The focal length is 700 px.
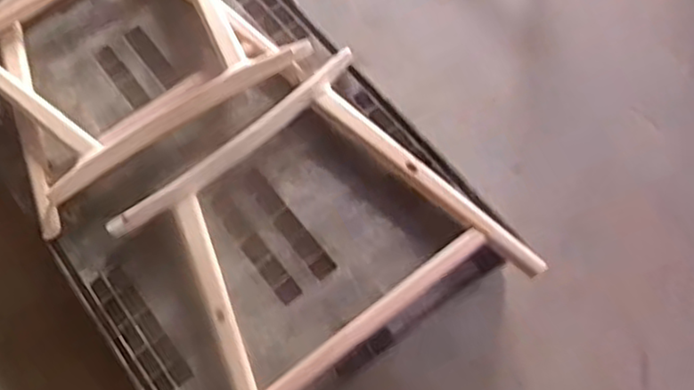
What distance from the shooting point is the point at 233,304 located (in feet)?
4.538

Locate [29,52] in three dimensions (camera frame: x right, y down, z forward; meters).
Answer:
(-0.749, -0.336, 1.610)

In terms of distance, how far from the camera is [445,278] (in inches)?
55.51

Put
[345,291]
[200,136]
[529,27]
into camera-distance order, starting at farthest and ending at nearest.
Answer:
[529,27], [200,136], [345,291]

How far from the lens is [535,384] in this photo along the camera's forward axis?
1.405m

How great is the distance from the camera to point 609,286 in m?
1.559

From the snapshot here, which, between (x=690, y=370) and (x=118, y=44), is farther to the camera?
(x=118, y=44)

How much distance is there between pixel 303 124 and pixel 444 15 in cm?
59.6

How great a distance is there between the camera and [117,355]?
136.1 centimetres

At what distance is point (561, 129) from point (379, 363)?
67.0cm

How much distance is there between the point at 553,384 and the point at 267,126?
0.782m

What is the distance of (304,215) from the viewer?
146.8cm

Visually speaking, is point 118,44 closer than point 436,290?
No

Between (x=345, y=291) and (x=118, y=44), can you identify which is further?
(x=118, y=44)

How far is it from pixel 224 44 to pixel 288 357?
27.64 inches

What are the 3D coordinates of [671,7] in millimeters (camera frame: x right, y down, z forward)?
(817, -473, 1867)

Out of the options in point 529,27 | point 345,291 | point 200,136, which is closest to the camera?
point 345,291

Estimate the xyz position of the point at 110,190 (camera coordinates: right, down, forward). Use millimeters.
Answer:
(-520, -9, 1496)

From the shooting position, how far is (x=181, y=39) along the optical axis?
1.680 metres

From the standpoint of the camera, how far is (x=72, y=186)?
1466mm

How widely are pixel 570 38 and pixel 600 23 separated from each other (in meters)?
0.079

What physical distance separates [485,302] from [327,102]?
1.754ft

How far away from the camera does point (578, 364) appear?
1.402 meters
